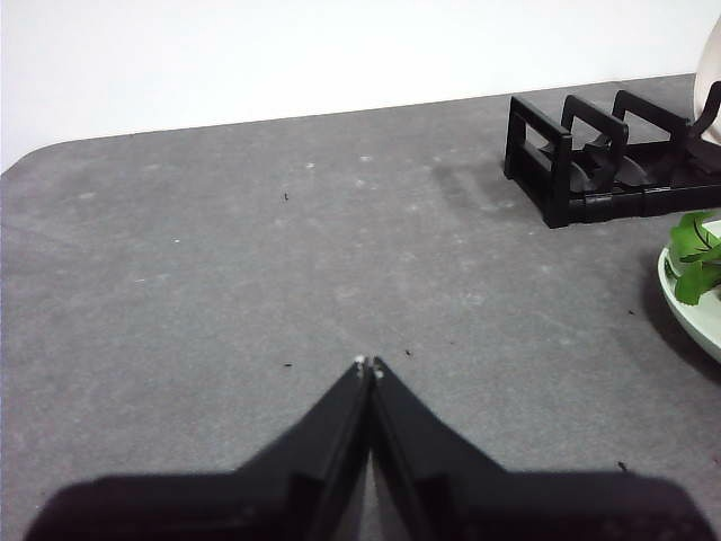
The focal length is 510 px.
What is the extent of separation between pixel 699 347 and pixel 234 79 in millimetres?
649

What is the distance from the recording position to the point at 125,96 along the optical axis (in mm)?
711

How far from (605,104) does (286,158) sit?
448mm

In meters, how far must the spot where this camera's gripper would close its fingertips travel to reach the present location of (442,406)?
0.168

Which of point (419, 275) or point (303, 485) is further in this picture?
point (419, 275)

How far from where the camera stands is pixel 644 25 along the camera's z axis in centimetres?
77.6

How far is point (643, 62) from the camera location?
0.810m

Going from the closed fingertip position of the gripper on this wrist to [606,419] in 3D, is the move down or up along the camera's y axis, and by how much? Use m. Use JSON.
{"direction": "down", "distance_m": 0.047}

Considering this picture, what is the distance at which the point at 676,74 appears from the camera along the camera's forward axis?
819 millimetres

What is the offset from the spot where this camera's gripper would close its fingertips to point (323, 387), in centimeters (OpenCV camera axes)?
(-2.7, 3.8, 17.5)

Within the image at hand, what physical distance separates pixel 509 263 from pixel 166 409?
26.0 cm

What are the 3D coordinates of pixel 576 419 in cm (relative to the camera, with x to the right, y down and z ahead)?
(10.8, 7.7, 26.7)

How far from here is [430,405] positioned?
28.1cm

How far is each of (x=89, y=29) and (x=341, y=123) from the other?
13.54 inches

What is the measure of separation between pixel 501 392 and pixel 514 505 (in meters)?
0.244

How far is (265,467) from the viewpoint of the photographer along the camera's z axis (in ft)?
0.261

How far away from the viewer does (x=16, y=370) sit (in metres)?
0.328

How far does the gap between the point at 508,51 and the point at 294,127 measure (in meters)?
0.341

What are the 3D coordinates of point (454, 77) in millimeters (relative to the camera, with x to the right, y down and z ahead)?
(129, -293, 773)

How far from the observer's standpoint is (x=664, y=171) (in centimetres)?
44.6

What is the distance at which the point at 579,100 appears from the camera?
1.539ft

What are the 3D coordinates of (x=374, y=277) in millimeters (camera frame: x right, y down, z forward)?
(4, 5, 390)

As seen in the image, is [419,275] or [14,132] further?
[14,132]

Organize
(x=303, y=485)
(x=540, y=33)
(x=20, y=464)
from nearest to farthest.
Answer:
(x=303, y=485), (x=20, y=464), (x=540, y=33)

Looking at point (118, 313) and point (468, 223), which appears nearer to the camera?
point (118, 313)

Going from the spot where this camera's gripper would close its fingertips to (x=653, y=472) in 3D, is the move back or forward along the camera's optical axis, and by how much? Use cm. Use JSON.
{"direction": "forward", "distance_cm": 11.6}

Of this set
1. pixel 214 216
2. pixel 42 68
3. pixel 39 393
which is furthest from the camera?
pixel 42 68
